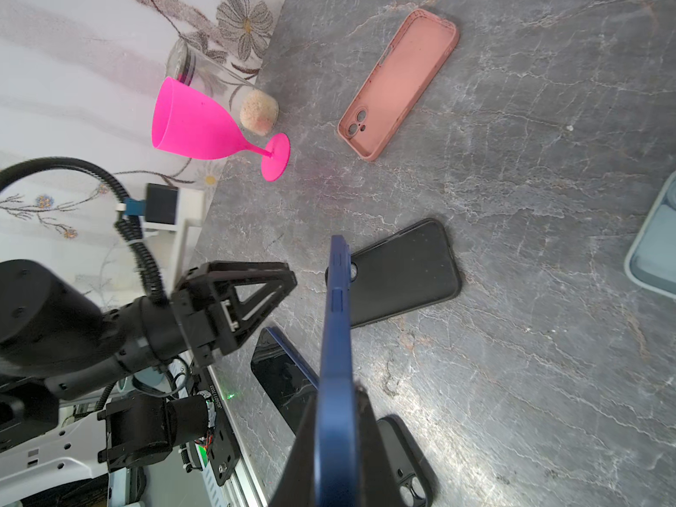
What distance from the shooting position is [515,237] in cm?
23.7

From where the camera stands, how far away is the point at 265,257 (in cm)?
46.3

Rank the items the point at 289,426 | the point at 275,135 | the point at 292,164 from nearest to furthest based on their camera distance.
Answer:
the point at 289,426 < the point at 292,164 < the point at 275,135

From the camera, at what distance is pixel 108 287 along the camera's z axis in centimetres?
62.4

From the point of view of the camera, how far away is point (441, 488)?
10.09 inches

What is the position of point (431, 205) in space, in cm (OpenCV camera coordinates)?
(9.2, -4.5, 28.8)

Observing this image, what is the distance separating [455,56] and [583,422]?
0.31 metres

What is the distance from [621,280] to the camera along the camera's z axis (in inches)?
7.62

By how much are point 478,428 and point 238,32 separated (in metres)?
0.67

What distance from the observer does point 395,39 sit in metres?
0.33

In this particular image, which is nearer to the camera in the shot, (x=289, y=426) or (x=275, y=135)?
(x=289, y=426)

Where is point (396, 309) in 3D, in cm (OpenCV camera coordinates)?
(6.0, 5.3, 30.1)

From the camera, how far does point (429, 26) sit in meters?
0.31

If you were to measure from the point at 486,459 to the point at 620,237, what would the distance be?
0.18 m

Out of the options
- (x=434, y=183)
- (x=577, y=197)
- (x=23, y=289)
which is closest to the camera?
(x=23, y=289)

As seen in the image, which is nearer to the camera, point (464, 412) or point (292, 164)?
point (464, 412)

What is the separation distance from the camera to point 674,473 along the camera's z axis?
0.567ft

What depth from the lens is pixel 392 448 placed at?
11.22 inches

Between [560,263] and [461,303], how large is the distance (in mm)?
78

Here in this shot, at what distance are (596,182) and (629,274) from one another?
64mm

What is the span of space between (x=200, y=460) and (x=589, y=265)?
61.1cm

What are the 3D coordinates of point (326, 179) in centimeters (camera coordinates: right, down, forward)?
(-1.5, -9.3, 39.1)

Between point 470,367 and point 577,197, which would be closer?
point 577,197
